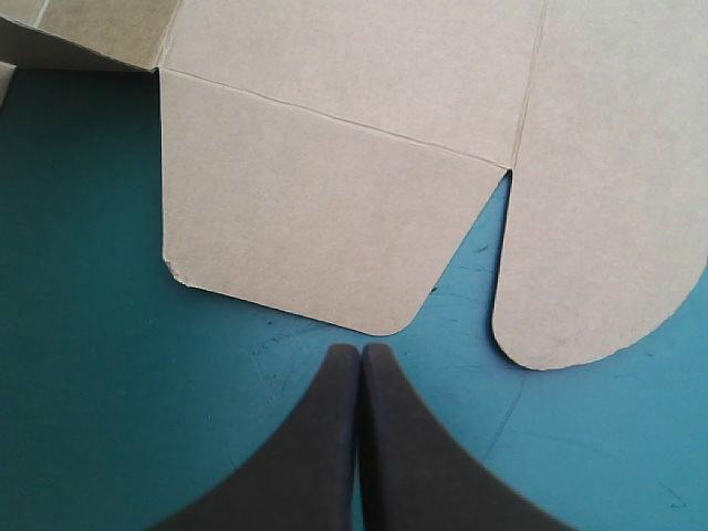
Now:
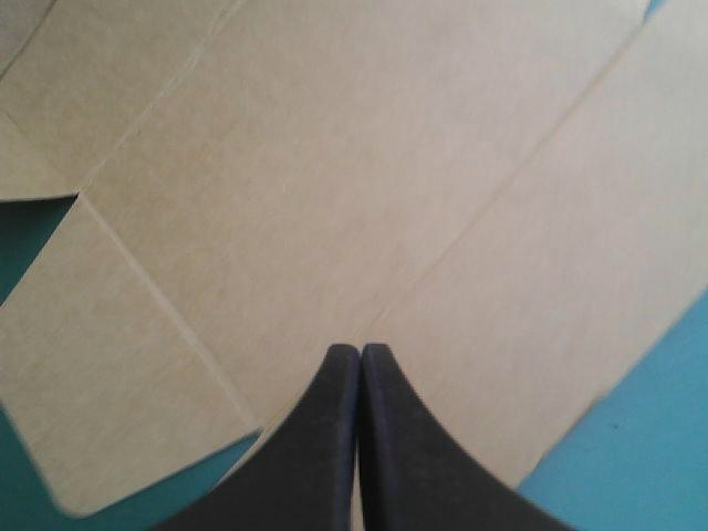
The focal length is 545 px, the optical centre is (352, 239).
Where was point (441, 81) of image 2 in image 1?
out of view
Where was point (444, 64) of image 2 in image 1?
out of view
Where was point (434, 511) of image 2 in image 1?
on the gripper
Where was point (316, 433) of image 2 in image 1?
on the gripper
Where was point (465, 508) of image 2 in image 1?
on the gripper
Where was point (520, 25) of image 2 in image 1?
out of view
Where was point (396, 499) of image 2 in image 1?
on the gripper
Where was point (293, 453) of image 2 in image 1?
on the gripper
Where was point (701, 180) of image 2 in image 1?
out of view
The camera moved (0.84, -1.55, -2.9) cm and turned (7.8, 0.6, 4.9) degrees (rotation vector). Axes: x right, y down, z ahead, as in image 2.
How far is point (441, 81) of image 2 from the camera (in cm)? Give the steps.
Match in image 1: out of view, so can't triangulate
Depth ≈ 33.3 cm
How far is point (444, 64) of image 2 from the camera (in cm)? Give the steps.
Match in image 1: out of view, so can't triangulate
Depth ≈ 33.6 cm
